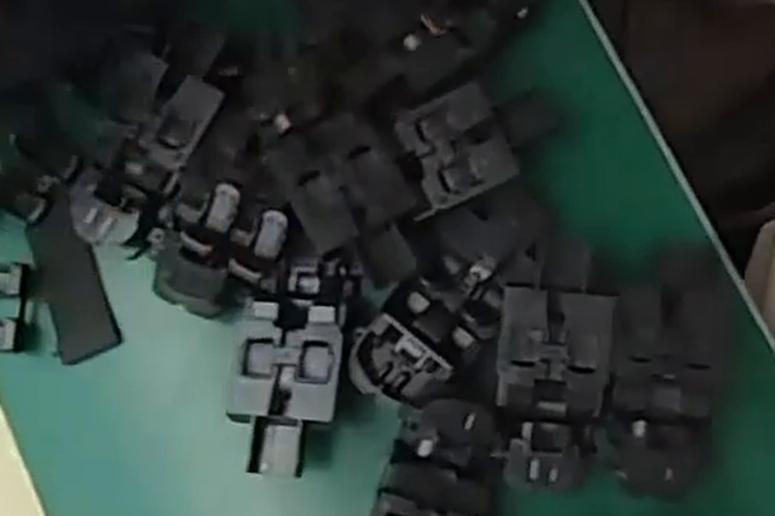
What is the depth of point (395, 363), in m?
0.37
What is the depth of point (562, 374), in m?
0.36
